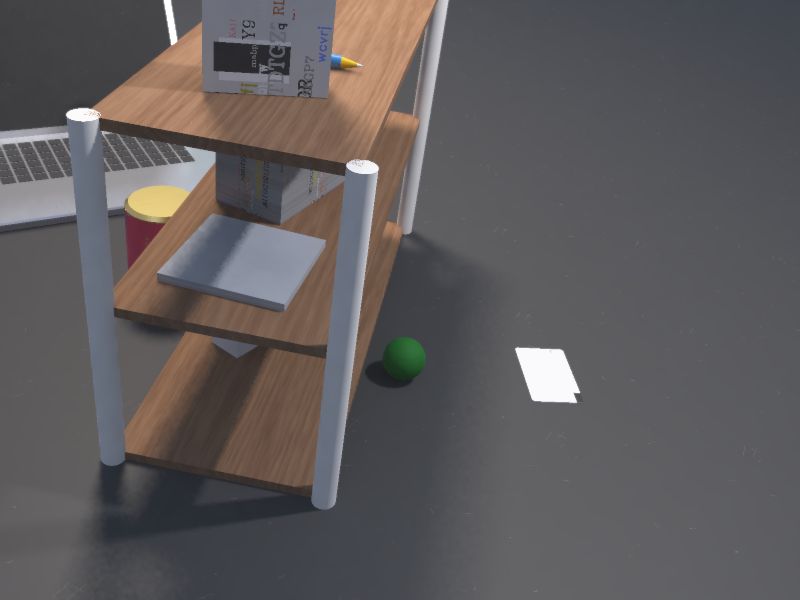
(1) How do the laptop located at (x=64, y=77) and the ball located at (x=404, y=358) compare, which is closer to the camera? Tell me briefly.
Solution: Pretty sure it's the ball.
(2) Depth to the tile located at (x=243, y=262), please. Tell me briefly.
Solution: Close to 67.1cm.
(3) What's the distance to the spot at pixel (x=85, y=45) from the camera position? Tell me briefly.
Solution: Somewhere near 116.0cm.
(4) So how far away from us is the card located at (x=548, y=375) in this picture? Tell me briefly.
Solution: Roughly 87.0cm.
